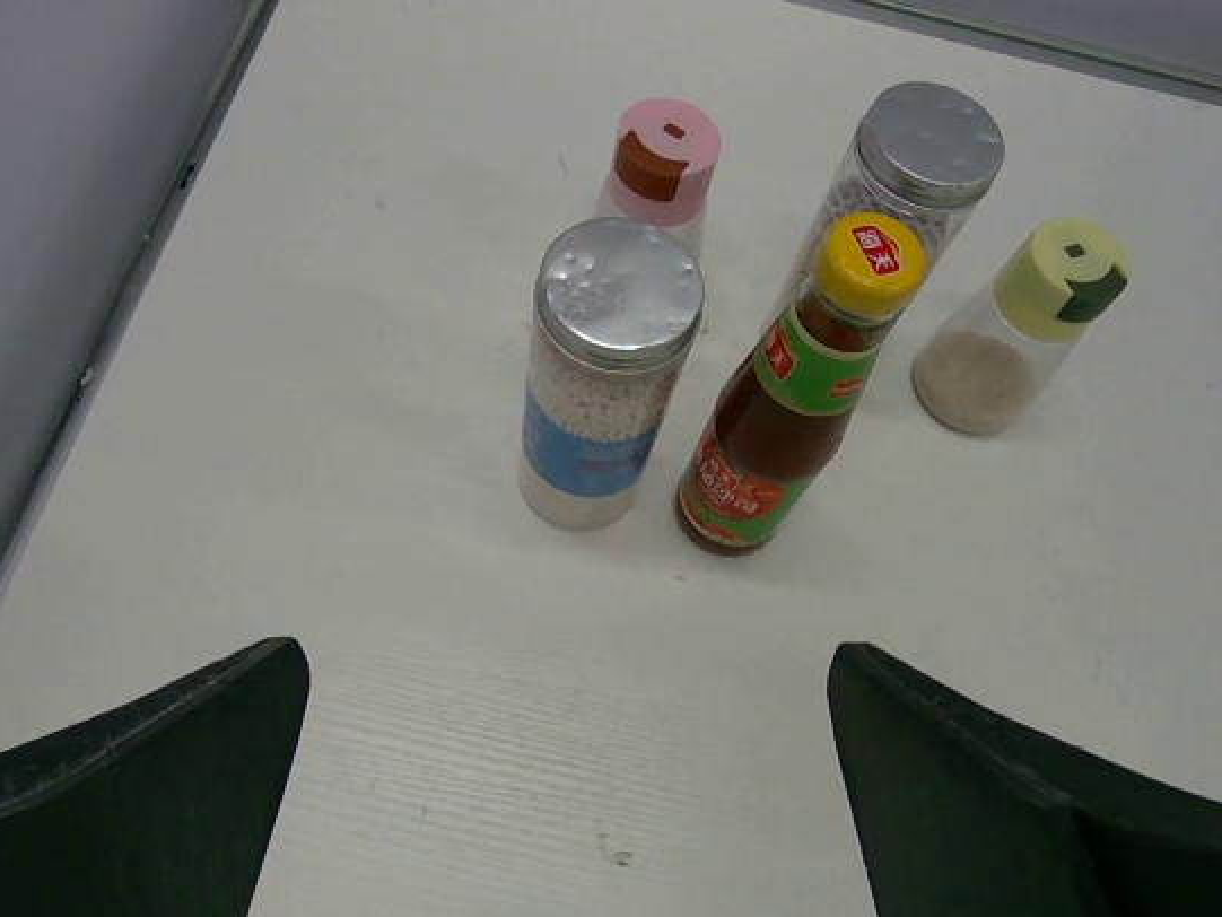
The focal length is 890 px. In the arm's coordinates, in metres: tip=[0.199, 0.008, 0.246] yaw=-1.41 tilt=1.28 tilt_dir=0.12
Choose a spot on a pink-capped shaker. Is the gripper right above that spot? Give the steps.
Pink-capped shaker: at (667, 145)
Where the gripper would land: (516, 819)
Offset right in the picture ≈ 0.050 m
Offset up in the picture ≈ 0.266 m
Picture right, in the arm's axes = (cos(yaw), sin(yaw)) = (cos(-1.41), sin(-1.41)) = (0.160, -0.987)
Picture up, in the arm's axes = (-sin(yaw), cos(yaw)) = (0.987, 0.160)
Move = offset right × picture right + offset up × picture up = 0.050 × (0.160, -0.987) + 0.266 × (0.987, 0.160) = (0.271, -0.007) m
Target = tip + move = (0.199, 0.008) + (0.271, -0.007) = (0.470, 0.001) m
Length of the move = √(0.271² + (-0.007)²) = 0.271 m
Lined up (within 0.02 m)? 0.271 ≥ 0.02, so no
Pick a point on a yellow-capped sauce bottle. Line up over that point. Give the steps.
Yellow-capped sauce bottle: at (782, 412)
Where the gripper would land: (516, 819)
Offset right in the picture ≈ 0.084 m
Offset up in the picture ≈ 0.126 m
Picture right, in the arm's axes = (cos(yaw), sin(yaw)) = (cos(-1.41), sin(-1.41)) = (0.160, -0.987)
Picture up, in the arm's axes = (-sin(yaw), cos(yaw)) = (0.987, 0.160)
Move = offset right × picture right + offset up × picture up = 0.084 × (0.160, -0.987) + 0.126 × (0.987, 0.160) = (0.138, -0.063) m
Target = tip + move = (0.199, 0.008) + (0.138, -0.063) = (0.337, -0.055) m
Length of the move = √(0.138² + (-0.063)²) = 0.152 m
Lined up already (within 0.02 m)? 0.152 ≥ 0.02, so no
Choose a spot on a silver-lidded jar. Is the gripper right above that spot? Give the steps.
Silver-lidded jar: at (617, 287)
Where the gripper would land: (516, 819)
Offset right in the picture ≈ 0.022 m
Offset up in the picture ≈ 0.154 m
Picture right, in the arm's axes = (cos(yaw), sin(yaw)) = (cos(-1.41), sin(-1.41)) = (0.160, -0.987)
Picture up, in the arm's axes = (-sin(yaw), cos(yaw)) = (0.987, 0.160)
Move = offset right × picture right + offset up × picture up = 0.022 × (0.160, -0.987) + 0.154 × (0.987, 0.160) = (0.156, 0.003) m
Target = tip + move = (0.199, 0.008) + (0.156, 0.003) = (0.355, 0.011) m
Length of the move = √(0.156² + 0.003²) = 0.156 m
Lined up (within 0.02 m)? 0.156 ≥ 0.02, so no
